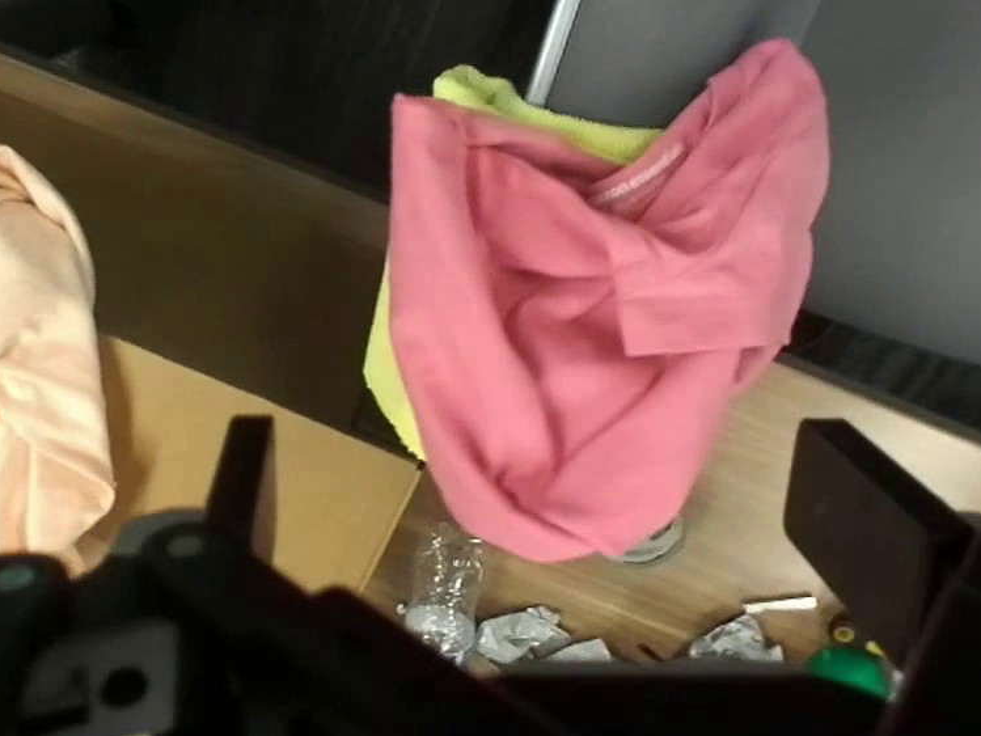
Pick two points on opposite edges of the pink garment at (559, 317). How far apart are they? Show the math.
True size ≈ 14.9 cm
Opposite edges: (393, 343), (807, 280)
Apparent size = sqrt((807 - 393)^2 + (343 - 280)^2) = 419 px
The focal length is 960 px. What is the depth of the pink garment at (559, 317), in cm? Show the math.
Depth = focal length * true size / apparent size = 960 * 14.9 / 419 = 34.1 cm
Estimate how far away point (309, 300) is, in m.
0.660
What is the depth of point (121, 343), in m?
0.543
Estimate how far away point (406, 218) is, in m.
0.326
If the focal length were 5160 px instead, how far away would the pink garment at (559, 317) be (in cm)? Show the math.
Depth = focal length * true size / apparent size = 5160 * 14.9 / 419 = 183.5 cm
